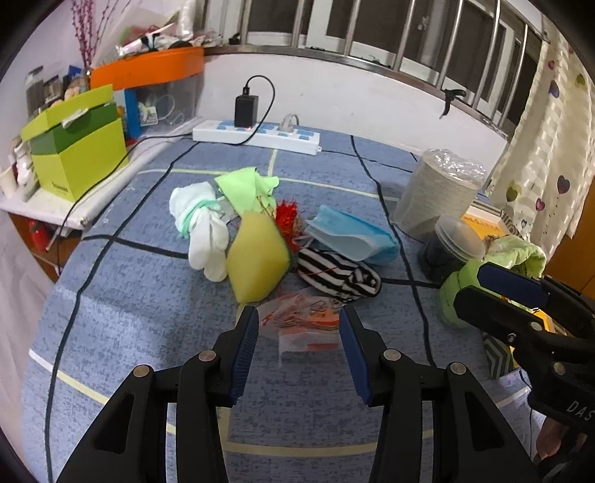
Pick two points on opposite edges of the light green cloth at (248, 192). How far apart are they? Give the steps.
Physical size ≈ 6.6 cm
Opposite edges: (220, 191), (273, 194)
Apparent size = √((273 − 220)² + (194 − 191)²) = 53 px
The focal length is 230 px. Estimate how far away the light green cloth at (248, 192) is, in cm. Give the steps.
Distance from the camera = focal length × physical size ÷ apparent size = 230 × 6.6 ÷ 53 = 28.6 cm
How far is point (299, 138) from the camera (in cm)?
39.5
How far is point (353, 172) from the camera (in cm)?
37.4
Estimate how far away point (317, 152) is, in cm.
41.3
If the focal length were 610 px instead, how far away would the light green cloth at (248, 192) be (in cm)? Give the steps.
Distance from the camera = focal length × physical size ÷ apparent size = 610 × 6.6 ÷ 53 = 76.0 cm
